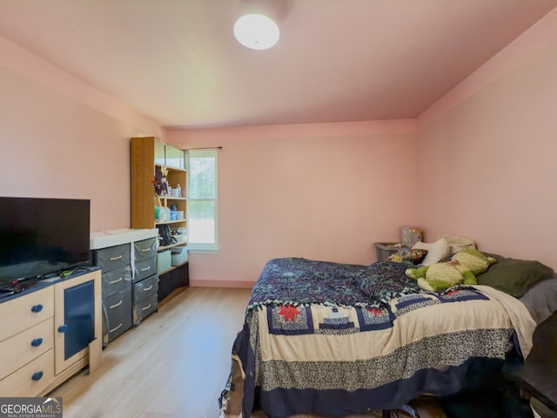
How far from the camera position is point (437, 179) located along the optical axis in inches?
118

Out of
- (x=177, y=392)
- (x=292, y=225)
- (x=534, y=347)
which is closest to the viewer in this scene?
(x=534, y=347)

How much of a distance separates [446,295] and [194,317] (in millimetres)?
2667

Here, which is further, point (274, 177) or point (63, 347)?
point (274, 177)

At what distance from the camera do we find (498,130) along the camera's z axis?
204cm

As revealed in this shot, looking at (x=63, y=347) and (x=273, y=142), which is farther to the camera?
(x=273, y=142)

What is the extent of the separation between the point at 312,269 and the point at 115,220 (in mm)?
2544

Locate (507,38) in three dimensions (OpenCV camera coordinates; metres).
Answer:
(1.89, -1.40, 1.83)

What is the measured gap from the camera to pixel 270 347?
1432 mm

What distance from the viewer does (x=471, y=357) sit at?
1.37 metres

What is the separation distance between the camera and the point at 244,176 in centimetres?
385

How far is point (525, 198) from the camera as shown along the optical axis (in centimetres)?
180

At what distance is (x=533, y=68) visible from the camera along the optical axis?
1.73 metres

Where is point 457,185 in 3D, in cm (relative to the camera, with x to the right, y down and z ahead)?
(209, -28, 260)

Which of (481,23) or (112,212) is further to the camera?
(112,212)

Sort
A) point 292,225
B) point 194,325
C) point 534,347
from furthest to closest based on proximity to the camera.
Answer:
point 292,225, point 194,325, point 534,347

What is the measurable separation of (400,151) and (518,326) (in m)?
2.80

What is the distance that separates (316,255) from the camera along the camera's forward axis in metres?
3.72

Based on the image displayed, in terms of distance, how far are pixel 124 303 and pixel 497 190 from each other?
3.91 metres

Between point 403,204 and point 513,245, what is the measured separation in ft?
5.65

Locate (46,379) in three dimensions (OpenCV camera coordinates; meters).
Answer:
(-1.64, 1.21, 1.58)

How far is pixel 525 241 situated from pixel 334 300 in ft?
5.34

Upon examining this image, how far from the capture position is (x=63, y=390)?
1.67m
